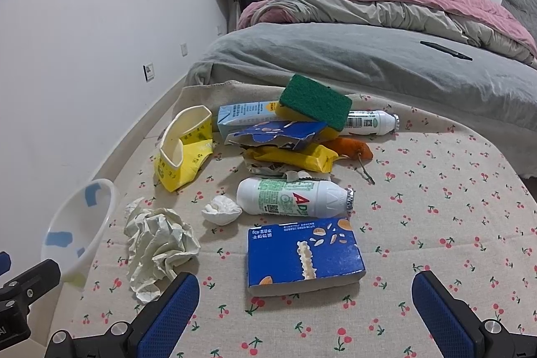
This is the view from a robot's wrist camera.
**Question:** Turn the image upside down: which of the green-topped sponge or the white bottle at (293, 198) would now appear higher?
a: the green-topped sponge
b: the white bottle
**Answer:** b

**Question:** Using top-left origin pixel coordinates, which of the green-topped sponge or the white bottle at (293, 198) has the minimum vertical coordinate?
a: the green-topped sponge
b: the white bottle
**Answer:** a

